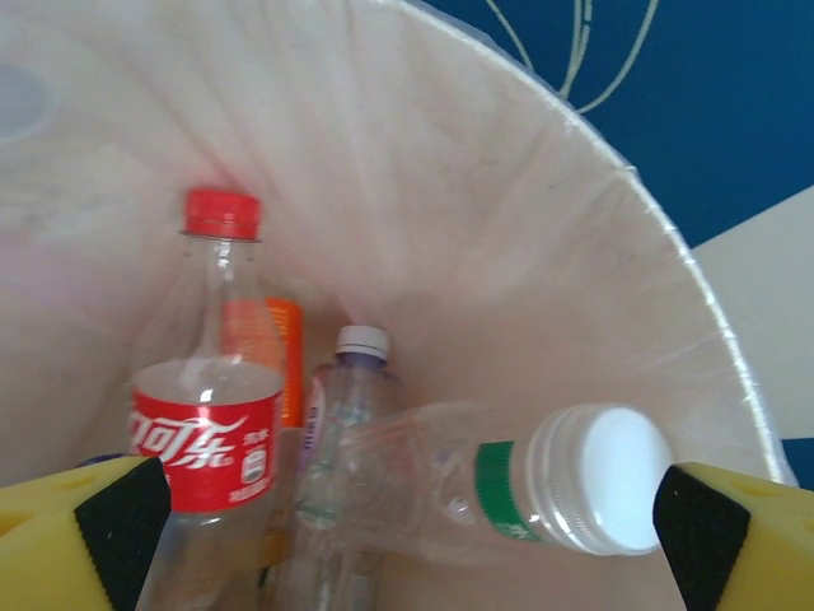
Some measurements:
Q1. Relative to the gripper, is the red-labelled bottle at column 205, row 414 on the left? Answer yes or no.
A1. yes

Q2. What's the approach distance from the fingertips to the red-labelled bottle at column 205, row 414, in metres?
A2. 0.088

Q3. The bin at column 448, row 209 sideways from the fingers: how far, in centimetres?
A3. right: 1.4

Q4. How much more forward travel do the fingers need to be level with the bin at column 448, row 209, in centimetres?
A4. 11.4

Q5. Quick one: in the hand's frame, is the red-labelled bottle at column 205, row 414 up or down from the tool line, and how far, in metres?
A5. down: 0.055

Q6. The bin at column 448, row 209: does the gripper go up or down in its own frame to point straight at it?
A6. up

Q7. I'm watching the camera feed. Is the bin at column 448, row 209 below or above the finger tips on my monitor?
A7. above

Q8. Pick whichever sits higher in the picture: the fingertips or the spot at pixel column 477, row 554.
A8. the fingertips

